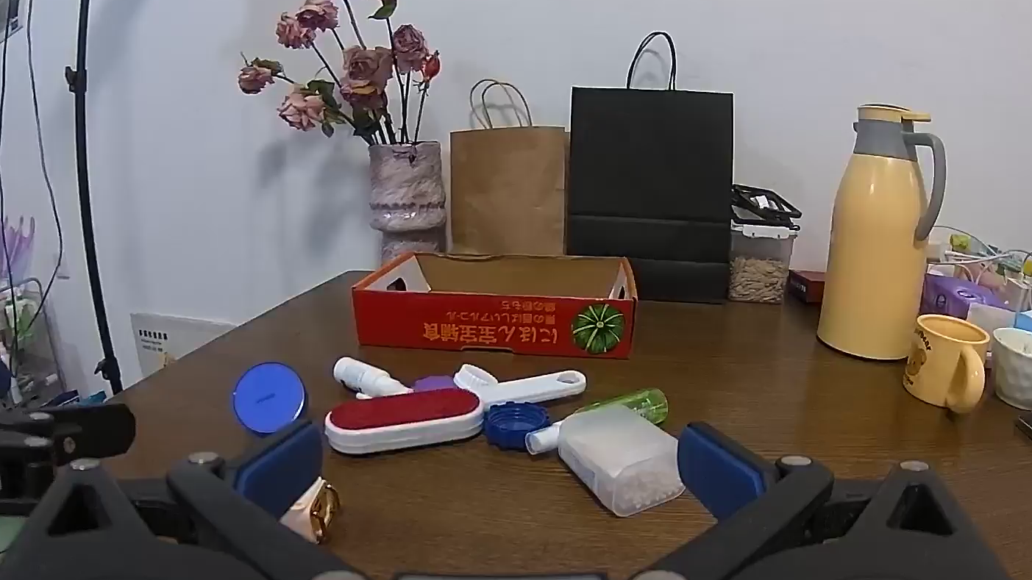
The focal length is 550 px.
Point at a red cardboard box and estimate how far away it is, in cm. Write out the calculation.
Pixel: (424, 301)
Edge pixels: (352, 297), (635, 308)
Size in pixels = √((635 - 352)² + (308 - 297)²) = 283 px
True size ≈ 32.3 cm
Distance from the camera = focal length × true size / size in pixels = 550 × 32.3 / 283 = 62.8 cm
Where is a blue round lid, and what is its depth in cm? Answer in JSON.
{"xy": [269, 397], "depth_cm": 43.0}
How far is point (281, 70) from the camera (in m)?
0.854
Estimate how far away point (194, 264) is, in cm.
117.4
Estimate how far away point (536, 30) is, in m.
0.867
